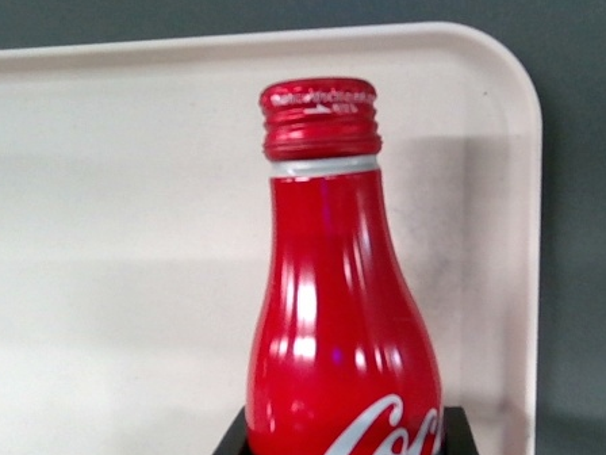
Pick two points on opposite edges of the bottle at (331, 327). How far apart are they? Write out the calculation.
Real size ~ 4.0 cm
Edge pixels: (257, 327), (424, 327)
Apparent size = 424 - 257 = 167 px
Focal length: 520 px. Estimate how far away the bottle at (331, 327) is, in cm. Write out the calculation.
Distance from the camera = focal length * real size / apparent size = 520 * 4.0 / 167 = 12.5 cm
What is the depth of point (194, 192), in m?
0.20
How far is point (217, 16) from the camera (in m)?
0.20
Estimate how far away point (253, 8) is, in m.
0.20
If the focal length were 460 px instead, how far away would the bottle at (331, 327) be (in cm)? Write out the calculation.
Distance from the camera = focal length * real size / apparent size = 460 * 4.0 / 167 = 11.0 cm
